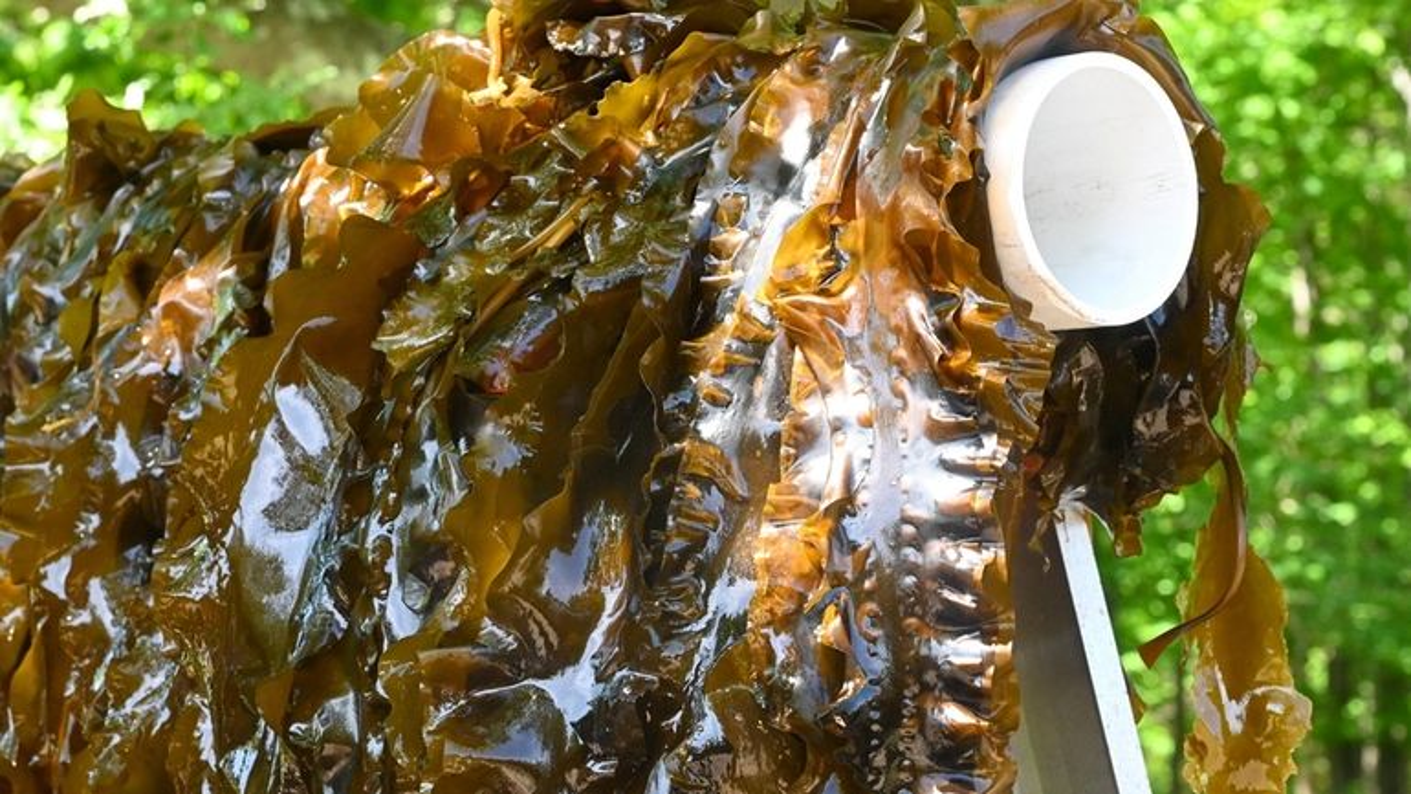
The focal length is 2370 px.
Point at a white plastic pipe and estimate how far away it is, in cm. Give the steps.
Pixel: (1087, 189)
Opposite edges: (1069, 57), (1109, 325)
Apparent size = √((1109 - 1069)² + (325 - 57)²) = 271 px
True size ≈ 11.2 cm
Distance = focal length × true size / apparent size = 2370 × 11.2 / 271 = 97.9 cm
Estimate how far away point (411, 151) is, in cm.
110.9
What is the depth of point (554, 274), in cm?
103.1
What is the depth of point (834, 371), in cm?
91.5
